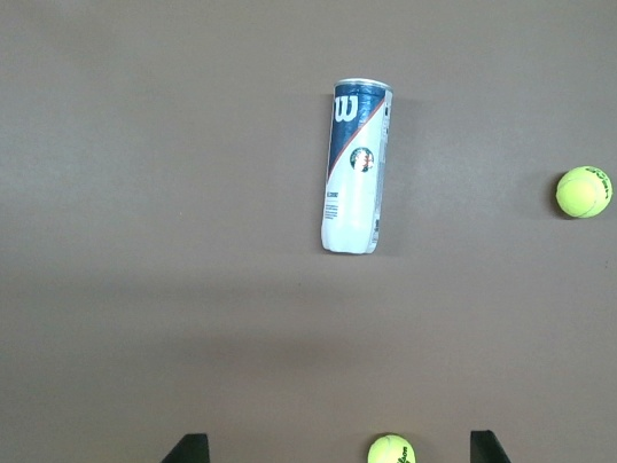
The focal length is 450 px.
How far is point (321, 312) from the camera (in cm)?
63.9
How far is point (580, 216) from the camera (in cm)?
58.9
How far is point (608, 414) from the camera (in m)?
0.662
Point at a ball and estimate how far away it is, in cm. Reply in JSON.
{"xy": [392, 461], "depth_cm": 60.7}
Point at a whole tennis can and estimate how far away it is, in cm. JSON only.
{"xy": [358, 167], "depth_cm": 54.3}
